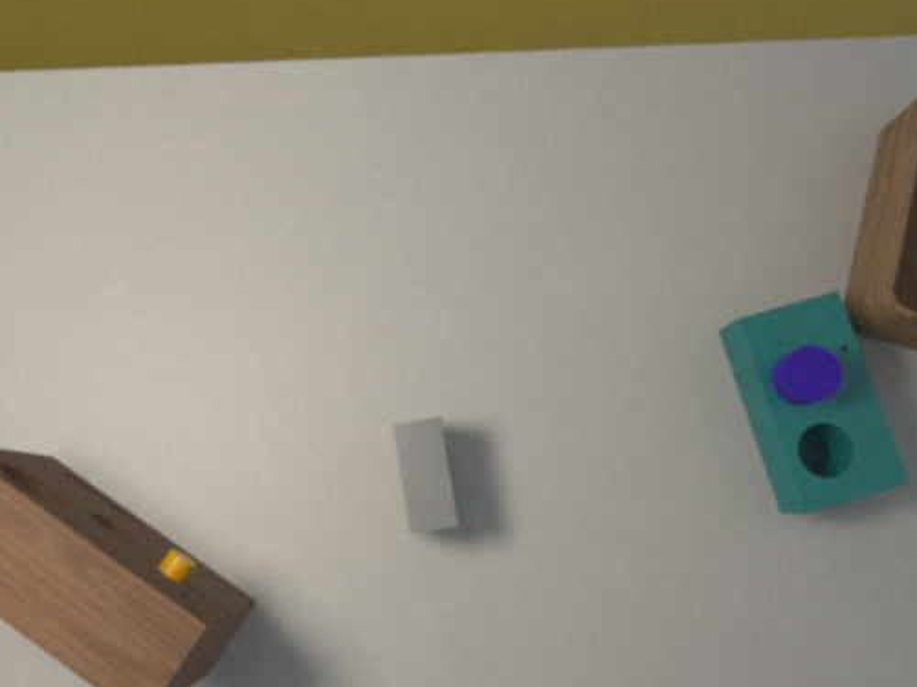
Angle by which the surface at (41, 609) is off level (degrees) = 0
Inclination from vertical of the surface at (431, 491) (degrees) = 90
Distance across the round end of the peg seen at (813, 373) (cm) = 3
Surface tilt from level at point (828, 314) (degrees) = 0
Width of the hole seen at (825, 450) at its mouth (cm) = 3
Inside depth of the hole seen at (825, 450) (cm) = 4
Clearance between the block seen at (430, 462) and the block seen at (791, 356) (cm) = 20
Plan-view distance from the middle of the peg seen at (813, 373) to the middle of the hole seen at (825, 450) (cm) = 5
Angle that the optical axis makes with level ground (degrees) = 81
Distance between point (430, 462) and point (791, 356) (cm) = 22
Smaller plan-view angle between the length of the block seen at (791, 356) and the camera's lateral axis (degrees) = 74
